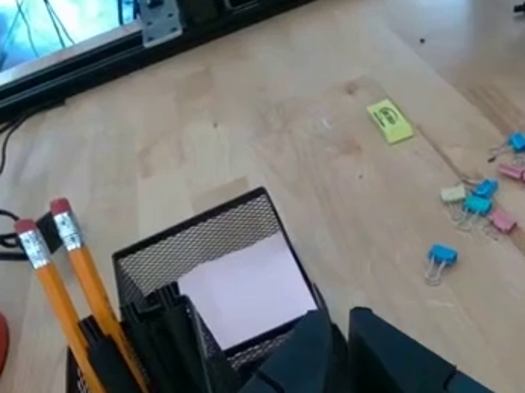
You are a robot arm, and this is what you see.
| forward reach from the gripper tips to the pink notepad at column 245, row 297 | 7 in |
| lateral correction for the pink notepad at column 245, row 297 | left |
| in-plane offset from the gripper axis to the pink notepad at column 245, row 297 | left 1 in; down 3 in |
